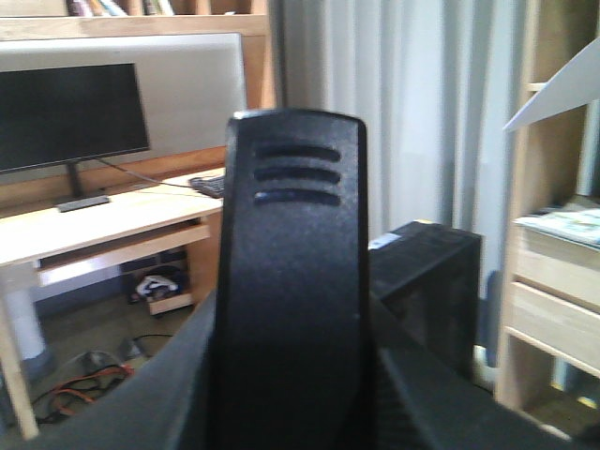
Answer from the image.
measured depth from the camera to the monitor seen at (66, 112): 1.47 metres
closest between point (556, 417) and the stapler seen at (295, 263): the stapler seen at (295, 263)
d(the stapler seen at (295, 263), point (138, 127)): 1.60 metres
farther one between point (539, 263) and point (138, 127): point (138, 127)
